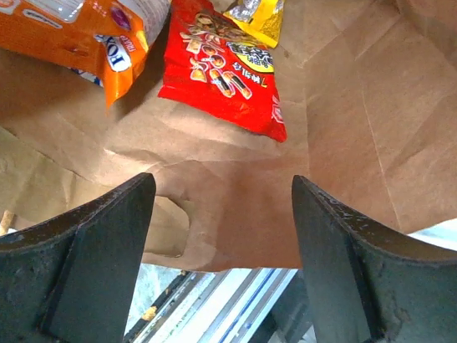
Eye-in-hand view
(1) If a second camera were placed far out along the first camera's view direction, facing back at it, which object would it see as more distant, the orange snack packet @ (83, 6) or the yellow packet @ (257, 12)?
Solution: the orange snack packet
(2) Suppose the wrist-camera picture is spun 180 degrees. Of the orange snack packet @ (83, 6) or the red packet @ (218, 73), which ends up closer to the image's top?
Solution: the red packet
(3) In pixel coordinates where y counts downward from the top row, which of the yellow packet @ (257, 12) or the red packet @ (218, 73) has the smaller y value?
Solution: the yellow packet
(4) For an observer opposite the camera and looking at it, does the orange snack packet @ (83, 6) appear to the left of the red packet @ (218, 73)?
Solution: no
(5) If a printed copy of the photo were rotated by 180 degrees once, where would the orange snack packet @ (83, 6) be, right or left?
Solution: right
